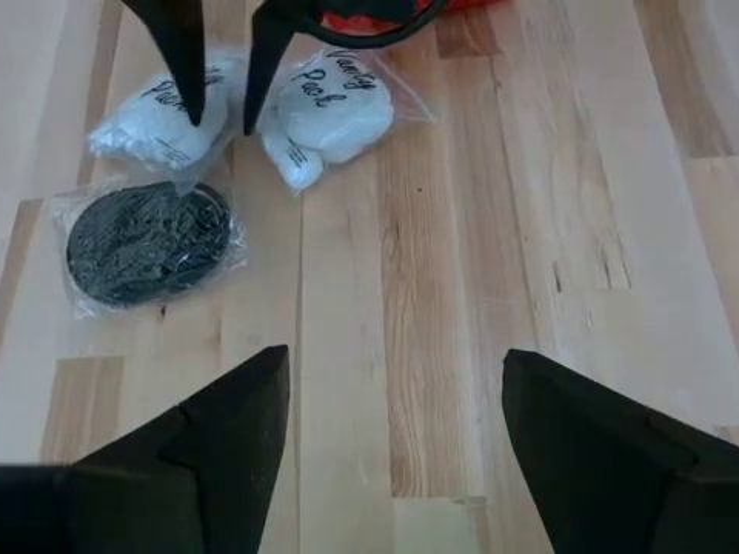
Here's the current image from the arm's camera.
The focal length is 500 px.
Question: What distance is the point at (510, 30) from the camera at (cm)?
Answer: approx. 33.4 cm

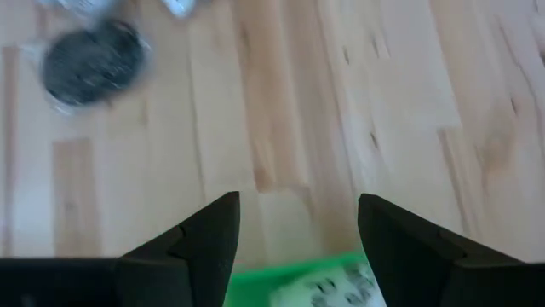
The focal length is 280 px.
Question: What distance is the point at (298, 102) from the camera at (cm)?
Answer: approx. 23.7 cm

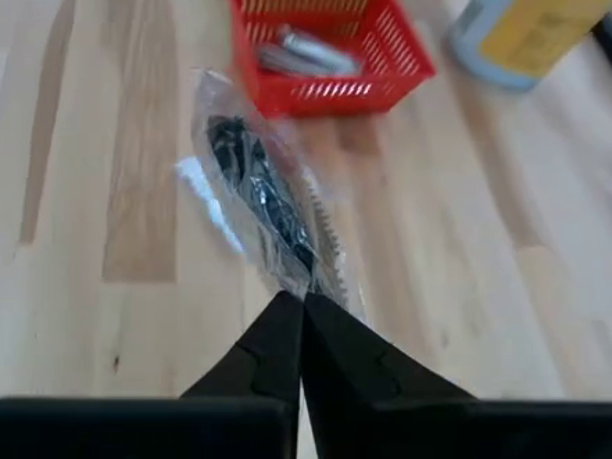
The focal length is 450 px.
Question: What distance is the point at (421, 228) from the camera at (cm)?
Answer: approx. 36.2 cm

